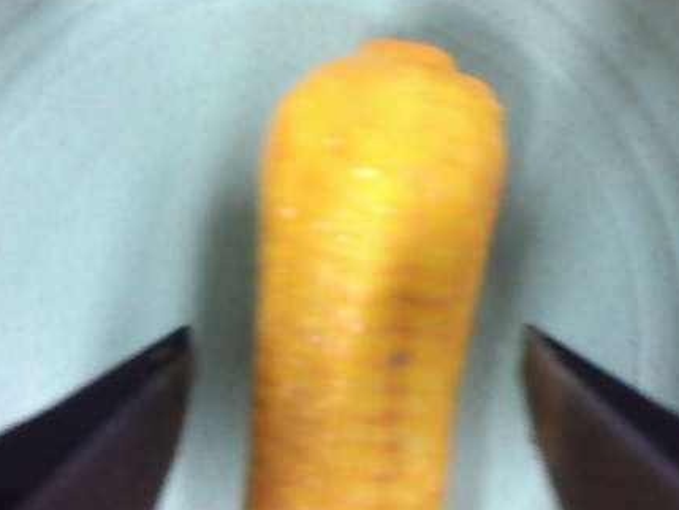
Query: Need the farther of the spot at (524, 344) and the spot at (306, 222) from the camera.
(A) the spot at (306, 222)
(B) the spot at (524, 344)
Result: B
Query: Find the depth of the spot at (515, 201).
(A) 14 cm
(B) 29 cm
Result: A
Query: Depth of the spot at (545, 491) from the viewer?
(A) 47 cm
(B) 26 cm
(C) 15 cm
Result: C
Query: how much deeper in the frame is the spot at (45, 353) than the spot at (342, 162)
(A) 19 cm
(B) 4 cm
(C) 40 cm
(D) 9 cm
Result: B
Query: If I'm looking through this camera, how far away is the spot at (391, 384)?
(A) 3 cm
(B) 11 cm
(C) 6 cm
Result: B
